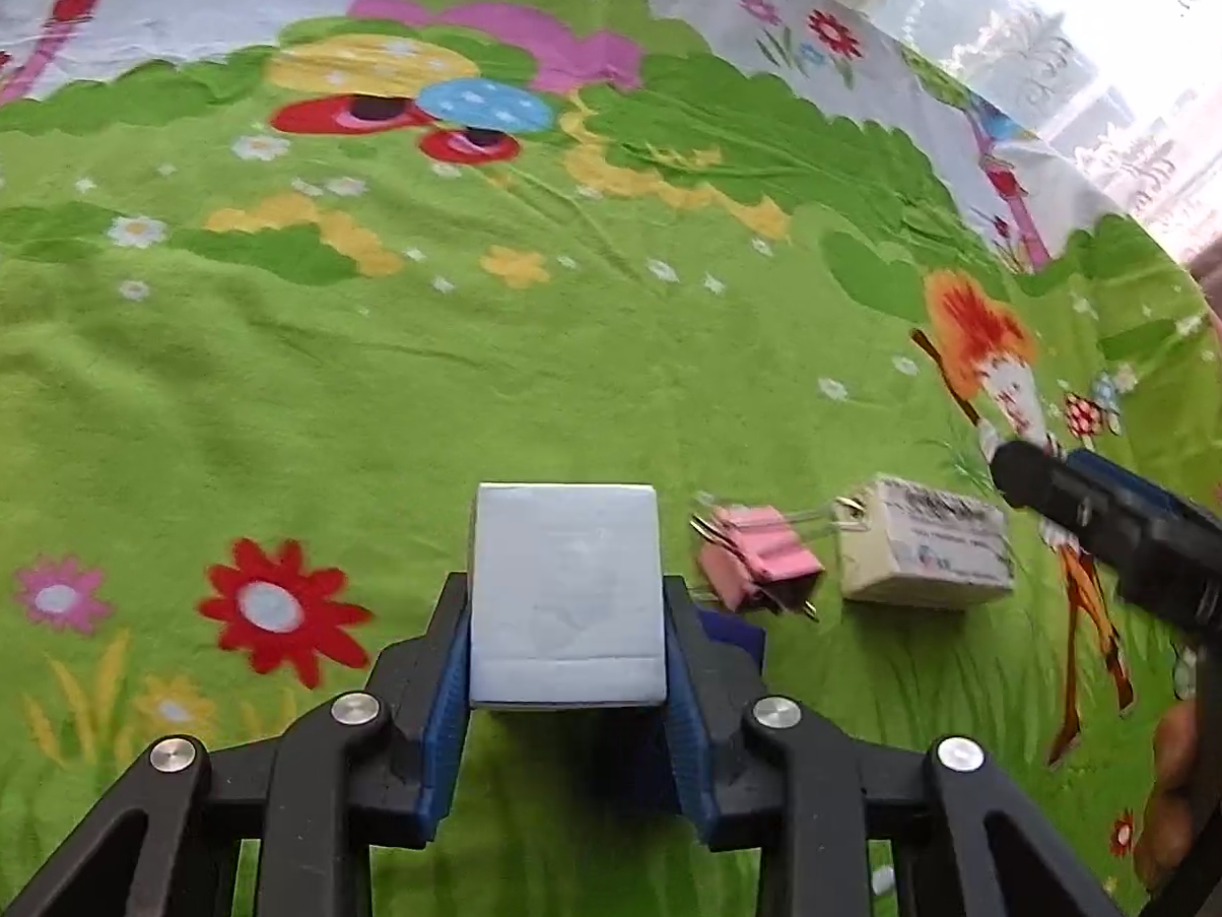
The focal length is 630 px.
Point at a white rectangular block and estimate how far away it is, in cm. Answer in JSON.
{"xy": [563, 562], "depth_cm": 11.0}
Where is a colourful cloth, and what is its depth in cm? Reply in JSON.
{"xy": [225, 209], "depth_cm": 17.0}
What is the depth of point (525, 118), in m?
0.232
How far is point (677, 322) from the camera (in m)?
0.205
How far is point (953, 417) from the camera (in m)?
0.238
